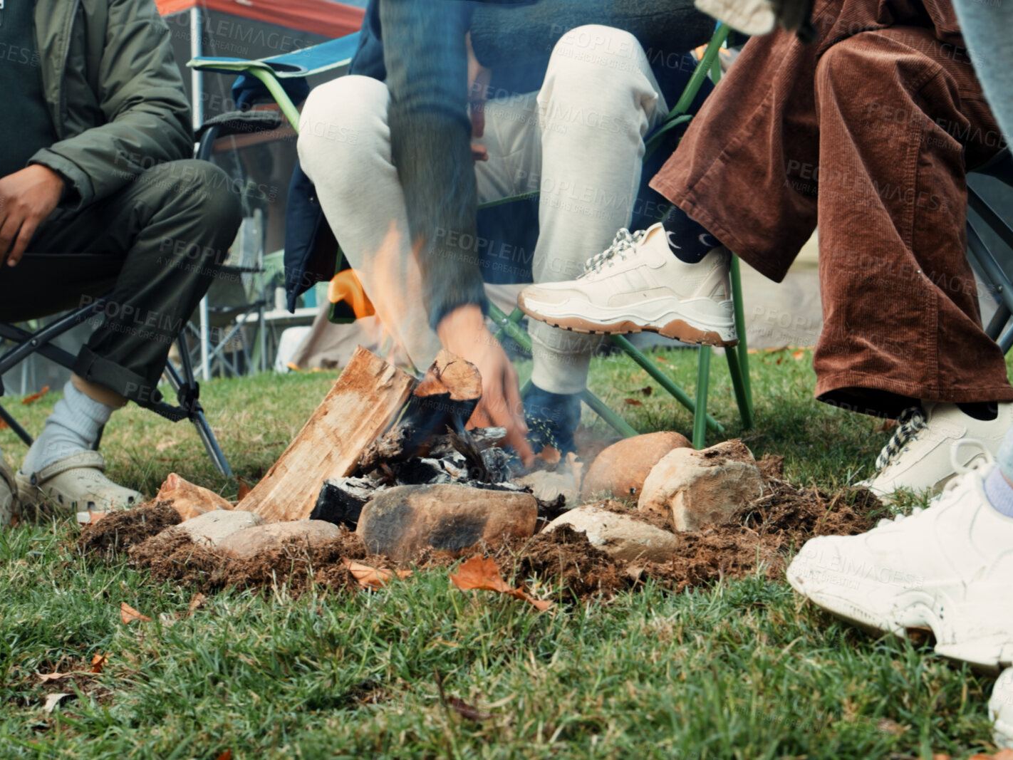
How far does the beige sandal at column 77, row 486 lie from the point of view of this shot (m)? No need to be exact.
1.7 m
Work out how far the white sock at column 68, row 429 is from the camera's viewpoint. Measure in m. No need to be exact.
1.7 m
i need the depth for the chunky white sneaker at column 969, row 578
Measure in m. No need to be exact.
0.9 m
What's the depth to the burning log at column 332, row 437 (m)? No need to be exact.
1.5 m
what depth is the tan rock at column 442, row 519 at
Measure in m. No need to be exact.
1.2 m
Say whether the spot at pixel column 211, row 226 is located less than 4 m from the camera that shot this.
yes
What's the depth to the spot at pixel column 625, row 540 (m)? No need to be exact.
1.2 m
